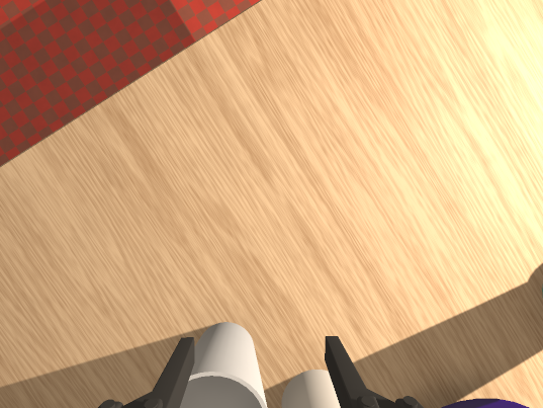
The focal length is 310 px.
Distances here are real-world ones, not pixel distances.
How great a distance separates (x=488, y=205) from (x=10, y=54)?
1.373 m

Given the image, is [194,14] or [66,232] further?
[194,14]

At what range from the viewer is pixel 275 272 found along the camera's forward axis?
1.050 ft

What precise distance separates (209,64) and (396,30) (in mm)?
185

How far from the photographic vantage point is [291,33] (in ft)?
0.983

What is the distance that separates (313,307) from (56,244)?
0.871 ft

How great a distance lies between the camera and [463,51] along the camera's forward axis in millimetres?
309

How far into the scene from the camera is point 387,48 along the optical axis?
1.001 feet

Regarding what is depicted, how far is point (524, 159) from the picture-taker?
321 millimetres

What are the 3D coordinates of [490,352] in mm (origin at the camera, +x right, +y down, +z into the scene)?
(229, 155, 338)

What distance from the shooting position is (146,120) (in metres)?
0.300

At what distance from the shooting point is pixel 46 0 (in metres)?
0.996

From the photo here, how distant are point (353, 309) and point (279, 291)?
0.257 feet

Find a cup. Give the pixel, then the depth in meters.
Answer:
(221, 396), 0.298 meters

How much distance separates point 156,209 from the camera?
0.309 m

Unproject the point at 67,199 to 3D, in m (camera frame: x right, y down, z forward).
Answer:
(-0.201, -0.004, 0.304)

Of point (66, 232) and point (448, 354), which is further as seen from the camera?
point (448, 354)
